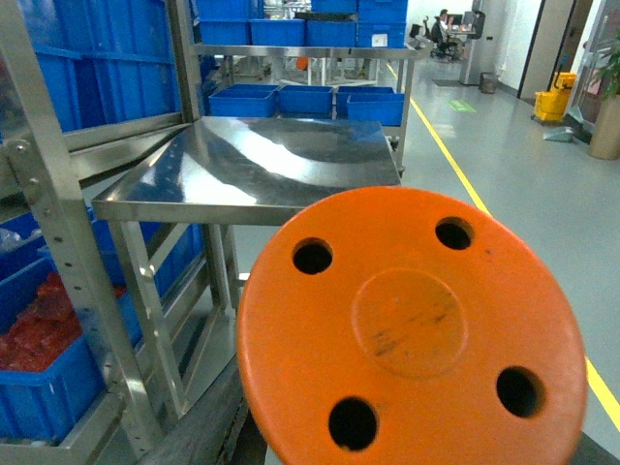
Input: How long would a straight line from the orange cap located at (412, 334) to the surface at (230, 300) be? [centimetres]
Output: Straight line: 156.3 cm.
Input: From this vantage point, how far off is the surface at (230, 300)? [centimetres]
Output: Maybe 157.5 cm.
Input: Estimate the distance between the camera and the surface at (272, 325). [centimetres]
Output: Maybe 7.5 cm.
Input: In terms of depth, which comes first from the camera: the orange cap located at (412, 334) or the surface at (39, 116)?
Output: The orange cap located at (412, 334) is in front.
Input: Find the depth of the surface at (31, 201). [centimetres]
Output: It's 57.3 cm away.
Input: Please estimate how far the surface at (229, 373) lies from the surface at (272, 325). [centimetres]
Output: It comes to 2.0 cm.
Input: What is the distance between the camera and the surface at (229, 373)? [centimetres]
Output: 8.5 cm.
